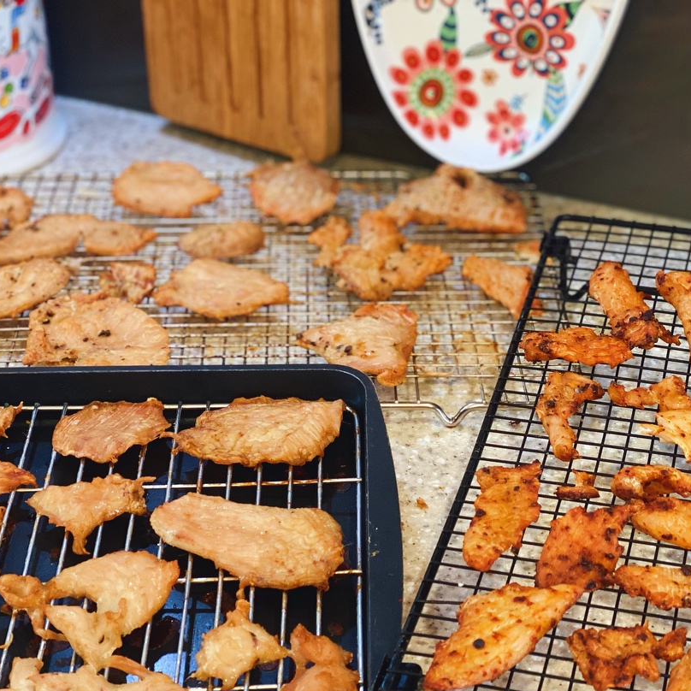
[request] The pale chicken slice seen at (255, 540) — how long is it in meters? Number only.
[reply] 0.09
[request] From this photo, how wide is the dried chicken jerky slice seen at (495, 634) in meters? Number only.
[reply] 0.03
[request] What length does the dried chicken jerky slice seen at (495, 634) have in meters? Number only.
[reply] 0.07
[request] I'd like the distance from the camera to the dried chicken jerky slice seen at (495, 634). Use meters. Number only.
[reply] 0.64
